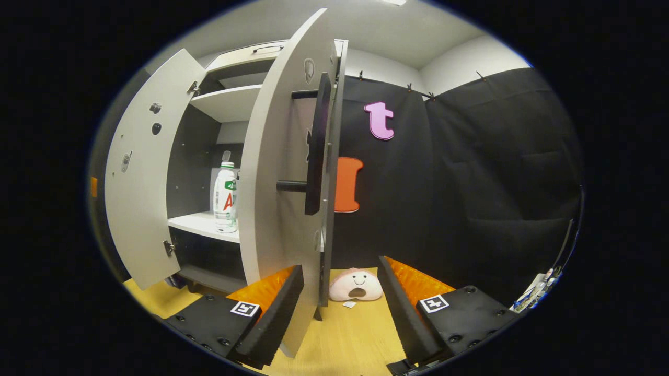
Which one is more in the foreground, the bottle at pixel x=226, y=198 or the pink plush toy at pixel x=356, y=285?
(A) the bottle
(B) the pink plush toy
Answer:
(A)
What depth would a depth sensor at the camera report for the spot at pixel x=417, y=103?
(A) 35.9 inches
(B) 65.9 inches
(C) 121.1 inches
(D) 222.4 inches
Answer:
(A)
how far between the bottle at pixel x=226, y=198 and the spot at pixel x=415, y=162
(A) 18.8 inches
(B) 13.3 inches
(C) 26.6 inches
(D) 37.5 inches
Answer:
(D)
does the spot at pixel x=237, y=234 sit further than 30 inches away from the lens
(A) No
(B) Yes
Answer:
(A)
